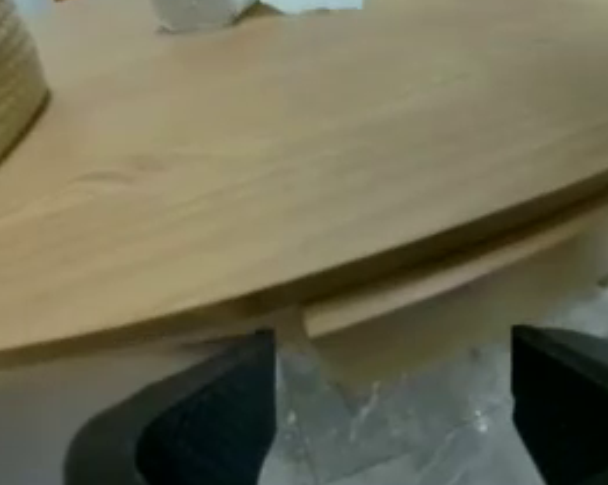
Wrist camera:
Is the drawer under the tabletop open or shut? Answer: The drawer is partly open.
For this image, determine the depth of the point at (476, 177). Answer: About 3.7 in.
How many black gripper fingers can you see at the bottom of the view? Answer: Two
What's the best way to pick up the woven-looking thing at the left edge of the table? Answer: Gently, without crushing its sides
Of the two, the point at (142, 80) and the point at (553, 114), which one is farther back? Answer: The point at (142, 80).
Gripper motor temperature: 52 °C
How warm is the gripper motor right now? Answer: The gripper motor is at 52 °C.
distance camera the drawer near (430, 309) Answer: About 3.9 in.
